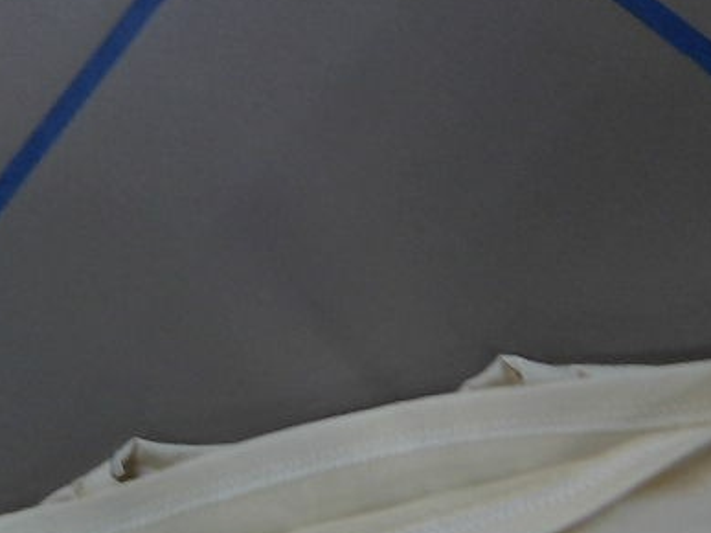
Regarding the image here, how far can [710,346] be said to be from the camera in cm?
32.9

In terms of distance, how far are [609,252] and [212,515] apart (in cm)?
18.5

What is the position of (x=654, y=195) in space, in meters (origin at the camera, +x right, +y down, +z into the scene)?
(0.112, -0.027, 0.329)

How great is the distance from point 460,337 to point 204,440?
110 millimetres

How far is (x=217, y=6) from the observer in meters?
0.338

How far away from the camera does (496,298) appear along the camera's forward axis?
33.4 cm

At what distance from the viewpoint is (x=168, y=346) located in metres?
0.342

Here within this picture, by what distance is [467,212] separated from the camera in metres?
0.334

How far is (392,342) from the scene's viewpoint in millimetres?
337

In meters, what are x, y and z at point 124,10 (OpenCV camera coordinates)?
(-0.095, -0.106, 0.340)

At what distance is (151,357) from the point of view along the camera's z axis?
13.49 inches

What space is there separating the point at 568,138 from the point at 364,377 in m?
0.121

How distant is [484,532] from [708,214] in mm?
147

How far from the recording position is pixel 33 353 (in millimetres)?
345

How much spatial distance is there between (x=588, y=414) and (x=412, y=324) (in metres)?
0.073

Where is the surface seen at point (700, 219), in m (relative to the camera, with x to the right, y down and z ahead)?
(0.128, -0.018, 0.328)

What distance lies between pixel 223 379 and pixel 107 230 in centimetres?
7.8

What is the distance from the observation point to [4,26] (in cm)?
34.3
